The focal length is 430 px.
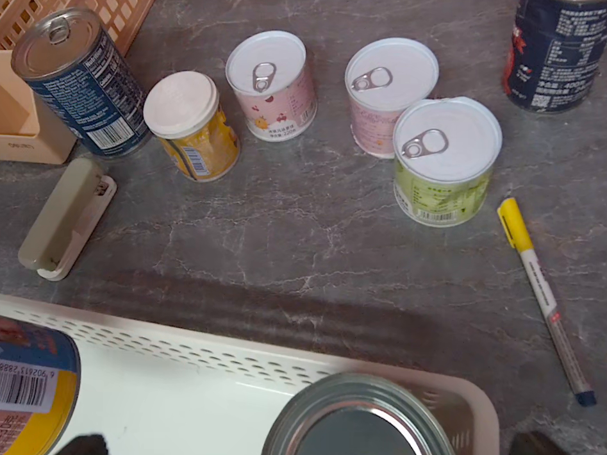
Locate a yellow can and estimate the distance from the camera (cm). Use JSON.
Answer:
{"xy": [191, 124], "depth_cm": 35.6}

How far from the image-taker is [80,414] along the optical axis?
333 mm

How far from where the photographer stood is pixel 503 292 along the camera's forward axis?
0.317 metres

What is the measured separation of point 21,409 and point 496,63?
17.46 inches

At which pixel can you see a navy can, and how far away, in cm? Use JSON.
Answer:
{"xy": [572, 24], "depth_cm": 30.4}

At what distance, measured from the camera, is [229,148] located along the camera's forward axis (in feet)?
1.319

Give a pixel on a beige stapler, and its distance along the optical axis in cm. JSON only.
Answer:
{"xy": [65, 218], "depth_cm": 38.3}

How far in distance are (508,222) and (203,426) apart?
26.7 centimetres

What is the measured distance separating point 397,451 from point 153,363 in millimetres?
221

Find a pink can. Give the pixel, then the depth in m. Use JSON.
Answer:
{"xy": [389, 98], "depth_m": 0.344}

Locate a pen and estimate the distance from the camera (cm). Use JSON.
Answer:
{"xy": [546, 297], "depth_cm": 30.0}

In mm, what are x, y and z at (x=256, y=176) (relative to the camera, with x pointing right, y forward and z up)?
(-44, 408, 46)

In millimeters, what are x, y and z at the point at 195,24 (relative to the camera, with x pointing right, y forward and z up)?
(-136, 537, 239)

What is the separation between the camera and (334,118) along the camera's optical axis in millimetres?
424

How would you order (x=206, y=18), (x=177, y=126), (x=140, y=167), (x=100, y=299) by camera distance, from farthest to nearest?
(x=206, y=18), (x=140, y=167), (x=100, y=299), (x=177, y=126)

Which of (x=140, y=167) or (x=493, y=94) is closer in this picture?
(x=493, y=94)

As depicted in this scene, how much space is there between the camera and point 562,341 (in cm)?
28.6

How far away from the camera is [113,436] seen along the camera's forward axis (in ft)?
1.056

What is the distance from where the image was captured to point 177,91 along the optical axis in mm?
372

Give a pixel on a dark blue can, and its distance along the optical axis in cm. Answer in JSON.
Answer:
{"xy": [79, 83], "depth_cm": 37.4}

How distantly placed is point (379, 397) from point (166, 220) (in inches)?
10.89

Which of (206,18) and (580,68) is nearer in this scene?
(580,68)

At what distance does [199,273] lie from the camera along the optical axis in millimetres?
373
